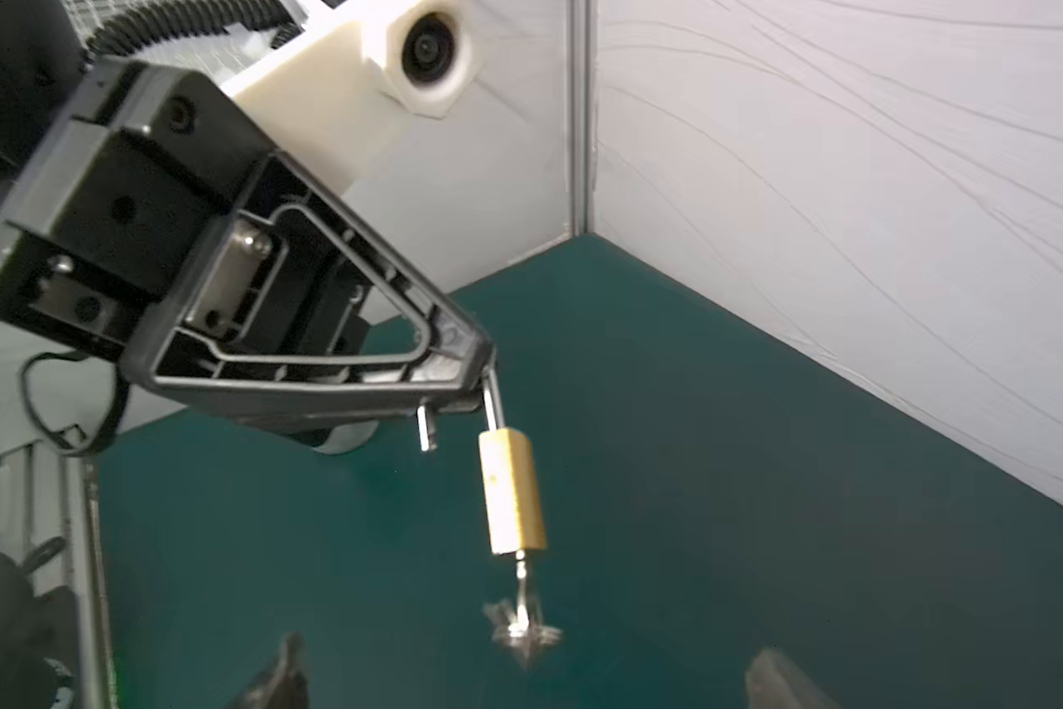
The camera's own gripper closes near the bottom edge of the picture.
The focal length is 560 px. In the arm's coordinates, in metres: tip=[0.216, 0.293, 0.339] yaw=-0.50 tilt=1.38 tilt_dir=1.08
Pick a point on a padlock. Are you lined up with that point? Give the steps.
Padlock: at (512, 494)
Going straight down, the gripper lands: below the image
Error right in the image ~ -0.001 m
Error up in the image ~ 0.031 m
Image right, in the arm's axes = (cos(yaw), sin(yaw)) = (cos(-0.50), sin(-0.50)) = (0.878, -0.479)
Image up, in the arm's axes = (-sin(yaw), cos(yaw)) = (0.479, 0.878)
Move = error right * image right + error up * image up = -0.001 * (0.878, -0.479) + 0.031 * (0.479, 0.878) = (0.014, 0.028) m
Goal = tip + move = (0.216, 0.293) + (0.014, 0.028) = (0.230, 0.321) m
Length of the move = sqrt(0.014**2 + 0.028**2) = 0.031 m
Lined up (within 0.02 m)? 0.031 >= 0.02, so no
